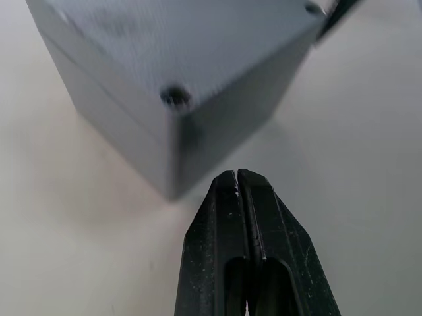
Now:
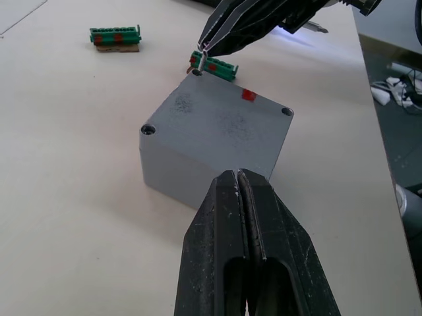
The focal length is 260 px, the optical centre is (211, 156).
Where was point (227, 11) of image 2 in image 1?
out of view
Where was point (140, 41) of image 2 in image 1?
out of view
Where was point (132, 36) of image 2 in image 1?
out of view
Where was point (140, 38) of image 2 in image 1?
out of view
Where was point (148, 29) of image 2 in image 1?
out of view
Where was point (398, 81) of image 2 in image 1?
out of view
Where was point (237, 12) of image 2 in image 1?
out of view
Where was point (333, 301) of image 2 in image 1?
on the gripper
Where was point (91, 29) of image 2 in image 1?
out of view
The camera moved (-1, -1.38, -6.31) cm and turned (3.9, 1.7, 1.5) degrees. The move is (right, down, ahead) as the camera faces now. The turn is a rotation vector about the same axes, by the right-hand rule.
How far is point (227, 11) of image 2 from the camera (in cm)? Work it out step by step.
In image 1: out of view, so can't triangulate
Depth by eye ≈ 16.3 cm
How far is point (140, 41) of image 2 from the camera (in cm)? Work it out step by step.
In image 1: out of view, so can't triangulate
Depth by eye ≈ 25.8 cm
